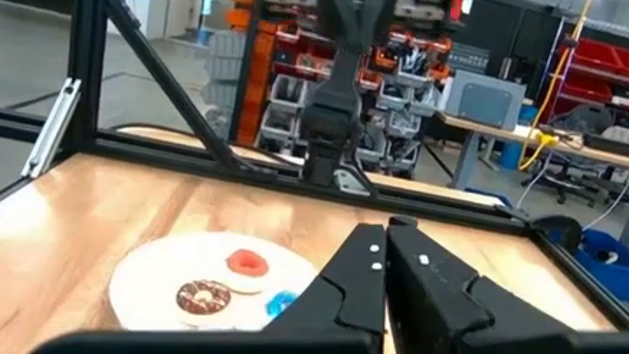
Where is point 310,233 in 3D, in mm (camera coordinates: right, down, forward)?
(-5, 73, 607)

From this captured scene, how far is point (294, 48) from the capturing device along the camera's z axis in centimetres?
224.9

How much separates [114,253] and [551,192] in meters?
3.709

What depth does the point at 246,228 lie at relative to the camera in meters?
0.584

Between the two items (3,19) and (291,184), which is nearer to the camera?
(291,184)

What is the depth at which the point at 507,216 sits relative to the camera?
774 millimetres

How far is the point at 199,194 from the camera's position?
2.109ft

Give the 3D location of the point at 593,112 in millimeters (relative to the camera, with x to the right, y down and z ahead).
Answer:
(1903, -436, 3041)

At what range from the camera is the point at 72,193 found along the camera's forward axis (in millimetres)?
572

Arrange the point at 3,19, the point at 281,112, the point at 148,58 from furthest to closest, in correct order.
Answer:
the point at 3,19
the point at 281,112
the point at 148,58

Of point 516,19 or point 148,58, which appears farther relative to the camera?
point 516,19

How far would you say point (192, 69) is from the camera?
3812 millimetres

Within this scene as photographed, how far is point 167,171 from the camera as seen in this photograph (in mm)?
692

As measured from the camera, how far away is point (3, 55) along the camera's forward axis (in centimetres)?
359.2

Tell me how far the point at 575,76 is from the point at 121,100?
3.293m

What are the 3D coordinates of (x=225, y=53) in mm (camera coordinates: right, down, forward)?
(-472, -657, 2474)

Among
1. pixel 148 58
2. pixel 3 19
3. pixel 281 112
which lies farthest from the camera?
pixel 3 19

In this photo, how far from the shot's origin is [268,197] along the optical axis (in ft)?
2.239

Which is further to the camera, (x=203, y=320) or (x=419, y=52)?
(x=419, y=52)

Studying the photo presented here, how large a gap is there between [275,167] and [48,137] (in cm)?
31.5

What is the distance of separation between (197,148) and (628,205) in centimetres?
379.6

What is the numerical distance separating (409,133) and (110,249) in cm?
182.1

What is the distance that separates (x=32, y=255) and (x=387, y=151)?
1.870 m
